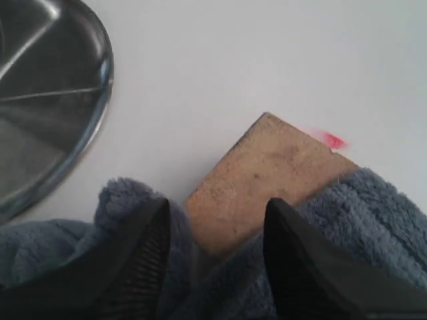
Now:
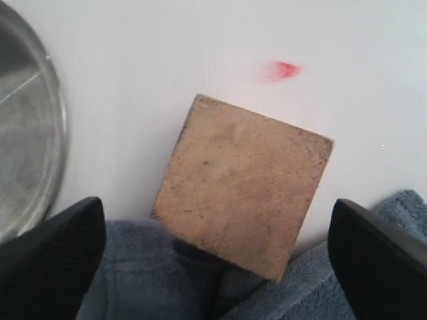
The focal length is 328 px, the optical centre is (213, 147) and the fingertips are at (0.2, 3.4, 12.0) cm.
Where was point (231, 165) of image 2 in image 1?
[283, 186]
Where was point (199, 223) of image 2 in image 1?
[229, 236]
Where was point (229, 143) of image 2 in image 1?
[287, 163]
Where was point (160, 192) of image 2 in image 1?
[197, 191]
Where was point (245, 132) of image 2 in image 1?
[307, 158]
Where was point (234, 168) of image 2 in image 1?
[286, 190]
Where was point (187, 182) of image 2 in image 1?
[230, 190]
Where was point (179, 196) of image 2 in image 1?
[217, 202]
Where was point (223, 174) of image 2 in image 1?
[272, 192]
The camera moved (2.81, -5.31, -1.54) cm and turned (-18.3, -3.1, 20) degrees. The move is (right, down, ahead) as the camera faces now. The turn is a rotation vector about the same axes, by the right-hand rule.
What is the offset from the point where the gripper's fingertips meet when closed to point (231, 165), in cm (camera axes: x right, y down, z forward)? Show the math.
In image 1: (283, 186)
Lens distortion: small
Without the rotation = (283, 186) rotated by (18.3, 3.1, -20) degrees = (294, 51)
Shift in y = 51 - 165 = -114 px
Pixels from centre = 51 - 147 = -96 px
Depth = (focal length * move down - pixels from centre * move ahead) / shift = (328 * (-5.31) - (-96) * (-1.54)) / (-114) = (-1741.68 - 147.84) / (-114) = -1889.52 / (-114) = 16.6 cm
Right of the camera = (x - centre x) * depth / focal length = (231 - 213) * 16.6 / 328 = 0.9 cm
Down from the camera = (y - centre y) * depth / focal length = (165 - 147) * 16.6 / 328 = 0.9 cm
From the fingertips = (right, down, depth) - fingertips = (0.9, 0.9, 16.6) - (0.2, 3.4, 12.0) = (0.7, -2.5, 4.6) cm
Would closing now pinch that exact spot? no
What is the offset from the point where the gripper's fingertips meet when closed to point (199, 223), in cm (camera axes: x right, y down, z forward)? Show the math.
In image 1: (229, 236)
Lens distortion: small
Without the rotation = (229, 236) rotated by (18.3, 3.1, -20) degrees = (257, 118)
Shift in y = 118 - 223 = -105 px
Pixels from centre = 118 - 147 = -29 px
Depth = (focal length * move down - pixels from centre * move ahead) / shift = (328 * (-5.31) - (-29) * (-1.54)) / (-105) = (-1741.68 - 44.66) / (-105) = -1786.34 / (-105) = 17.0 cm
Right of the camera = (x - centre x) * depth / focal length = (199 - 213) * 17.0 / 328 = -0.7 cm
Down from the camera = (y - centre y) * depth / focal length = (223 - 147) * 17.0 / 328 = 3.9 cm
From the fingertips = (right, down, depth) - fingertips = (-0.7, 3.9, 17.0) - (0.2, 3.4, 12.0) = (-0.9, 0.5, 5.0) cm
Would closing now pinch that exact spot? no
